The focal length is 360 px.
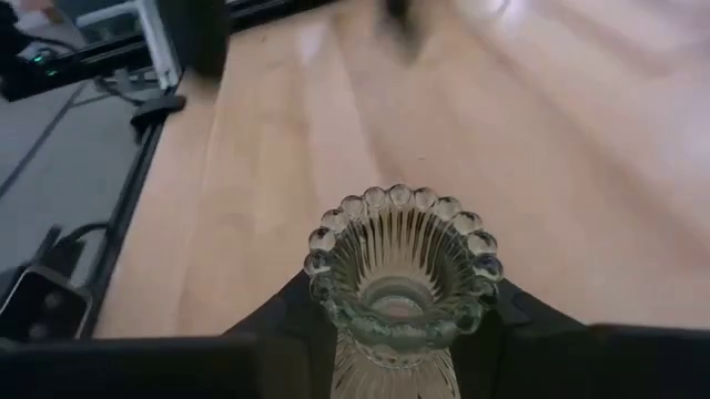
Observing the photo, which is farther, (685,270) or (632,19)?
(632,19)

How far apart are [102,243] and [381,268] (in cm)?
26.0

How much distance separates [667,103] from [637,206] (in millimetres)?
98

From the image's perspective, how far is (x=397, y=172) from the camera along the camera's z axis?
0.822 ft

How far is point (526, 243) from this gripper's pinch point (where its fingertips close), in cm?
11.9

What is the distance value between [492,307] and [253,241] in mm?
194

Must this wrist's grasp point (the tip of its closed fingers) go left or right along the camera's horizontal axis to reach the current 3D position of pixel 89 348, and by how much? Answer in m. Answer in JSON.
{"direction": "left", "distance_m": 0.036}

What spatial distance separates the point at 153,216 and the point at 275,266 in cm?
12.7

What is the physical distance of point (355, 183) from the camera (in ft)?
0.831

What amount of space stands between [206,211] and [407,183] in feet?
0.493

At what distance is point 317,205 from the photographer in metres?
0.247

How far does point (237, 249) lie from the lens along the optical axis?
237mm

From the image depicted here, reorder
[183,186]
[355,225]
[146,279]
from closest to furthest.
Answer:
[355,225] → [146,279] → [183,186]

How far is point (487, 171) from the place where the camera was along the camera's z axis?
233 mm

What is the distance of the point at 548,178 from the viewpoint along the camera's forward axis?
0.218m

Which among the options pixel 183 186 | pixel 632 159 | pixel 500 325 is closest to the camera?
pixel 500 325

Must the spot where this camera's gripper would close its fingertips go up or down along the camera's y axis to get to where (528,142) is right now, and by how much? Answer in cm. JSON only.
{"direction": "up", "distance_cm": 5.9}

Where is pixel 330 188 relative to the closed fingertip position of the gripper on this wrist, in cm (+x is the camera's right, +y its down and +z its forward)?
(-2.6, -2.7, 14.6)

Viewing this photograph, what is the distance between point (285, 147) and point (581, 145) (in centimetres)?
21.5

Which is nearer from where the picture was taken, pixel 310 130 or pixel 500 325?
pixel 500 325

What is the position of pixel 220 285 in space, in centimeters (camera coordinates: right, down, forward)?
(-8.1, 5.2, 22.1)

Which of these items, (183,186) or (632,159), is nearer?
(632,159)

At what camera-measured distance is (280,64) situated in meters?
0.406

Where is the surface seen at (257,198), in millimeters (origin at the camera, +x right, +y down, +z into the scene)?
(-70, -2, 266)

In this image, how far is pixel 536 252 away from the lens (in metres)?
0.189

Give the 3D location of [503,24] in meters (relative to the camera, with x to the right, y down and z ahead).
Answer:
(0.149, -0.175, 0.353)

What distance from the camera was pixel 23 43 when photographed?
480mm
